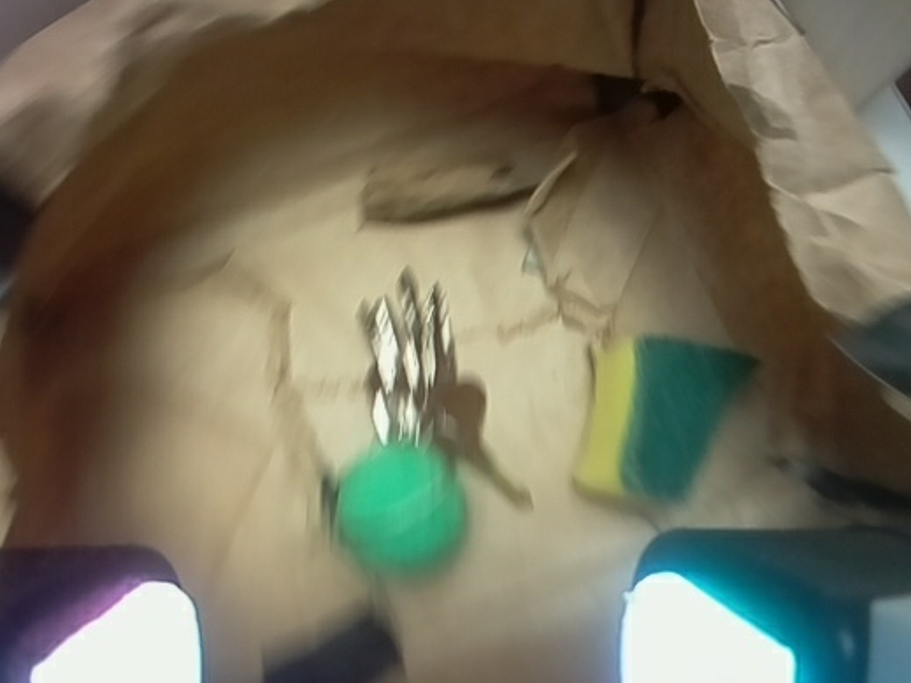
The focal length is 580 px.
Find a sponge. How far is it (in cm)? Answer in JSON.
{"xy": [664, 390], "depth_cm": 17.5}
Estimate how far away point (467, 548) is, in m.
0.20
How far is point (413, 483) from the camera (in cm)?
18.0
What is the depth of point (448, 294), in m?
0.22
